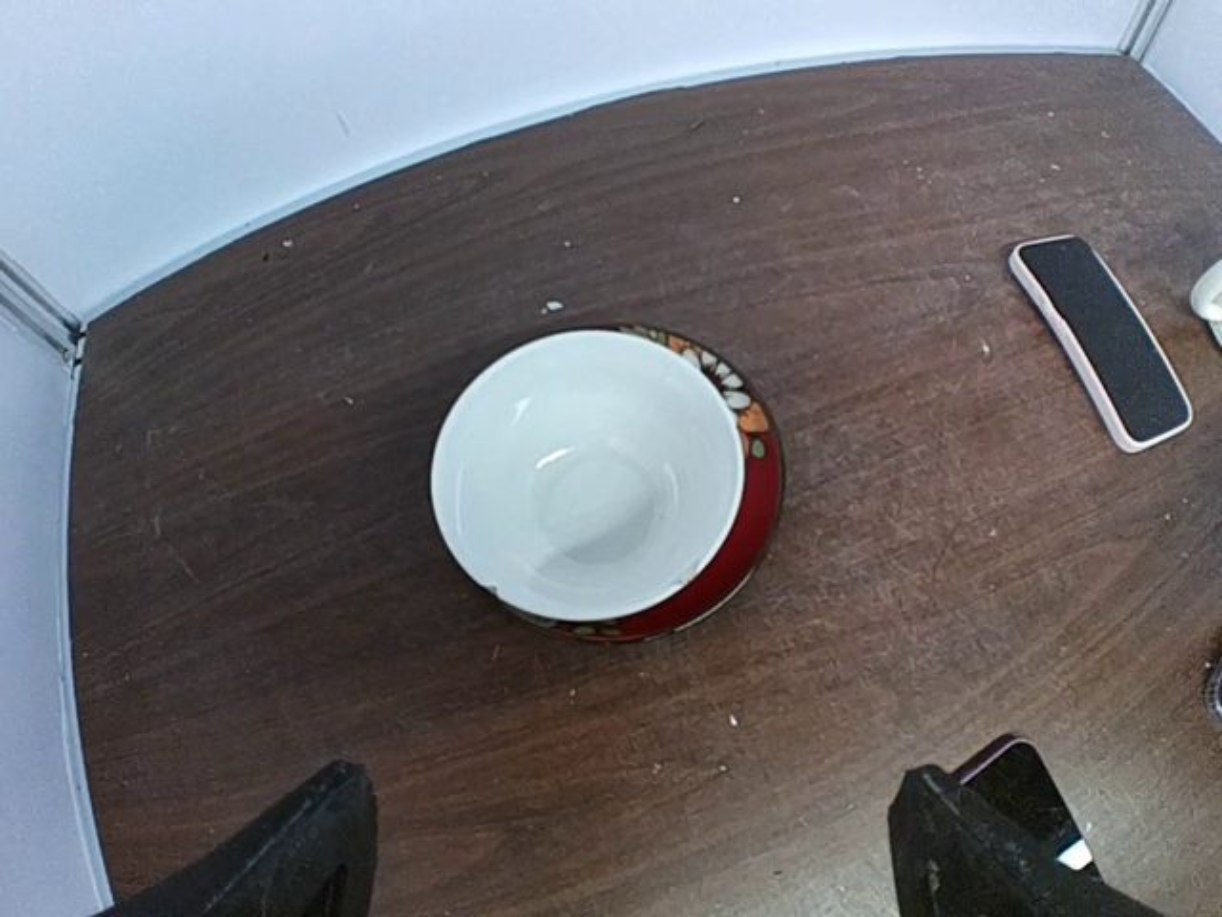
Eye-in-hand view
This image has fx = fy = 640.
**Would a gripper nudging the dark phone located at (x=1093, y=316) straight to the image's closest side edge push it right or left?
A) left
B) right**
B) right

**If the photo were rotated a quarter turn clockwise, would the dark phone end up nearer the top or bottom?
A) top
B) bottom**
B) bottom

